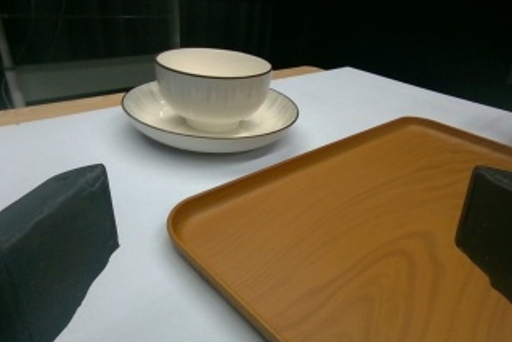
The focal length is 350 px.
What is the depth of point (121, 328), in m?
0.168
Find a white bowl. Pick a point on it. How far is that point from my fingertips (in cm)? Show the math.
Where the fingertips would meet: pixel (277, 177), depth ≈ 10.8 cm
White bowl: pixel (212, 81), depth ≈ 29.6 cm
Forward = object depth - fingertip depth = 29.6 - 10.8 = 18.8 cm
Right of the fingertips ≈ -4.7 cm
Down from the fingertips ≈ -9.0 cm
Distance = √(forward² + right² + down²) = √(18.8² + (-4.7)² + (-9.0)²) = 21.4 cm
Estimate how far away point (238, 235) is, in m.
0.232
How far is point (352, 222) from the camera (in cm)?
25.6
